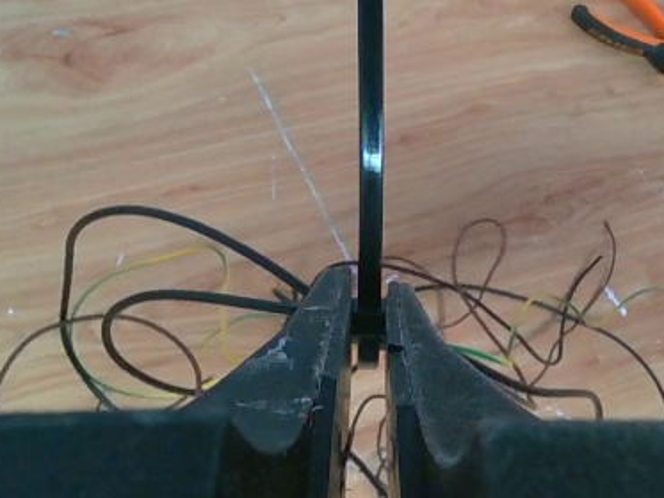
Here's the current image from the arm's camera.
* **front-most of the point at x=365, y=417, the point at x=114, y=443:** The point at x=114, y=443.
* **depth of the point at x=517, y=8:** 53 centimetres.
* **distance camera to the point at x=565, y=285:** 46 centimetres.
